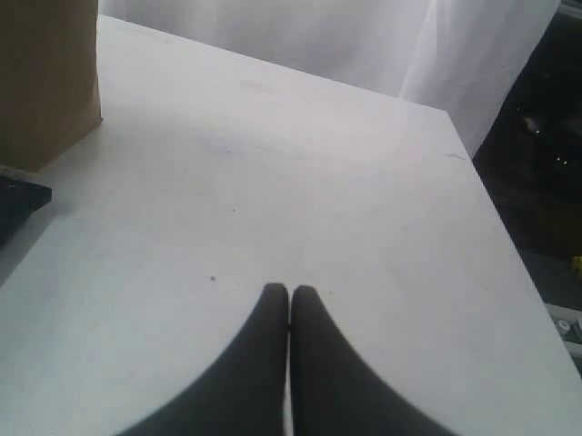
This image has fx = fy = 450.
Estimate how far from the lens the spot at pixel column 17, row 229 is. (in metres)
0.327m

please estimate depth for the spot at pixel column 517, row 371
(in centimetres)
32.7cm

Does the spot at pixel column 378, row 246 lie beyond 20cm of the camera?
yes

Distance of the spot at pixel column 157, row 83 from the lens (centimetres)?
58.1cm

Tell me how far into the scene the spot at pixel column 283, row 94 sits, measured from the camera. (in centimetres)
64.4cm

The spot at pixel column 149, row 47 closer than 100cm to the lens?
yes

